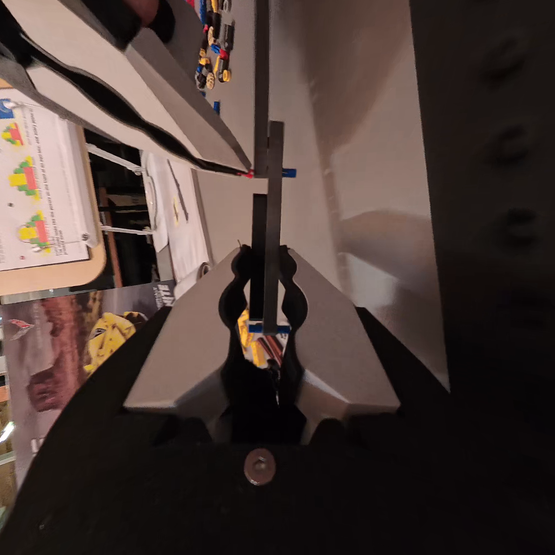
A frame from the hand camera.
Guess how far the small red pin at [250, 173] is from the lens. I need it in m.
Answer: 0.142 m
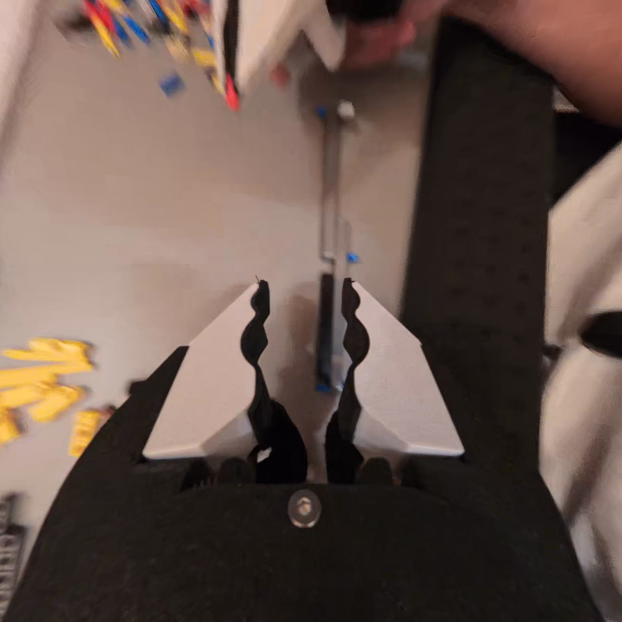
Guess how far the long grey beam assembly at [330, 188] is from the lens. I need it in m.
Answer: 0.195 m
